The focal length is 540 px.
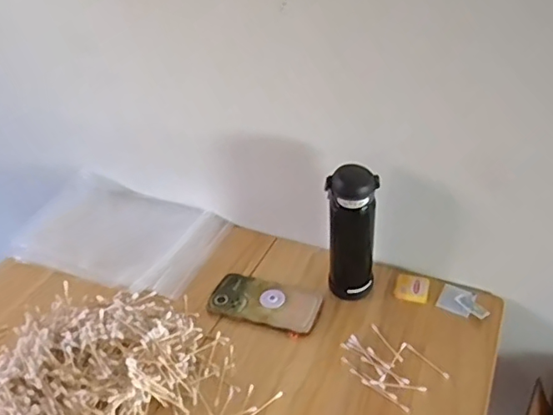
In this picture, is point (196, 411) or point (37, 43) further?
point (37, 43)

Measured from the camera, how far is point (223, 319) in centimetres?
79.1

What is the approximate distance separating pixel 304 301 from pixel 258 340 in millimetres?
91

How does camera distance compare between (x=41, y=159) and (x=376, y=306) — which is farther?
(x=41, y=159)

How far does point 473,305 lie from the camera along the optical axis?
0.77m

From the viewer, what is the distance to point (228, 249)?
896mm

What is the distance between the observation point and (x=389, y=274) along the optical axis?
0.83m

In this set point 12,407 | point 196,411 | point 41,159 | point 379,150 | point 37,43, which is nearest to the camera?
point 12,407

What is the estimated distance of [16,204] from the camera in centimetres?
127.2

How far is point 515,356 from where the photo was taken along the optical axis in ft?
2.78

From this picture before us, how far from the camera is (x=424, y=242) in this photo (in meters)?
0.84

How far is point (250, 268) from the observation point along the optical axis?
2.811 feet

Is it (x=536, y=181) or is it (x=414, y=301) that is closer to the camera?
(x=536, y=181)

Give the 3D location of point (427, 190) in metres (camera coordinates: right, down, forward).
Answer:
(0.218, -0.024, 0.770)

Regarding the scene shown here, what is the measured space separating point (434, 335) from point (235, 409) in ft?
0.93

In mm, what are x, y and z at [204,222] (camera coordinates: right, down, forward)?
(-121, 26, 949)

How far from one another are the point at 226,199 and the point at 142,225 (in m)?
0.15

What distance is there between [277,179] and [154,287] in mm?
252

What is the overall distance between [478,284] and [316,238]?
27.2 cm

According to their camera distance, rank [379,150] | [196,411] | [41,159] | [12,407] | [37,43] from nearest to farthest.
[12,407], [196,411], [379,150], [37,43], [41,159]

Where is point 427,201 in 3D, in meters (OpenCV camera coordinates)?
(0.221, -0.008, 0.782)

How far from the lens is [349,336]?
750mm

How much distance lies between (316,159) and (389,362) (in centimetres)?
31.6
